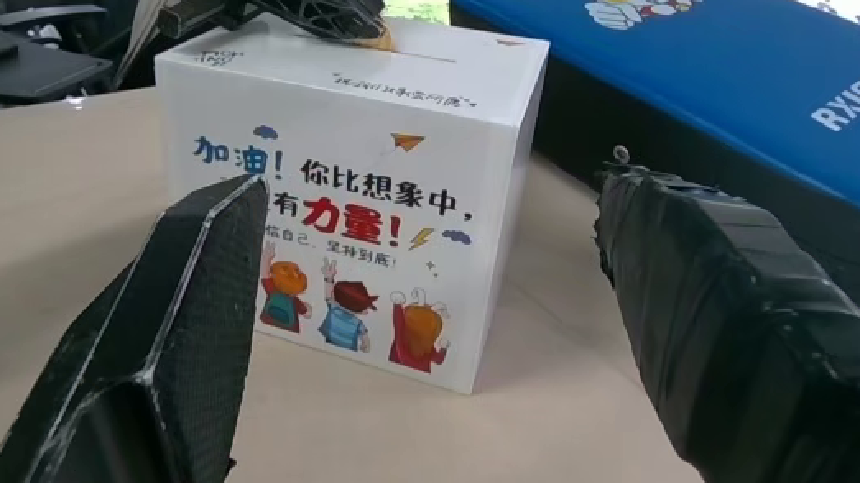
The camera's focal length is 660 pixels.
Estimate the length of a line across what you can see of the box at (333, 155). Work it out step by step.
Real span ≈ 14.9 cm
Opposite edges: (301, 344), (353, 46)
Span in pixels = √((353 - 301)² + (344 - 46)²) = 303 px
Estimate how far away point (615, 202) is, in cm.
9.8
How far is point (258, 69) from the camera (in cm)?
28.6
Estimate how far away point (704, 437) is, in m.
0.073
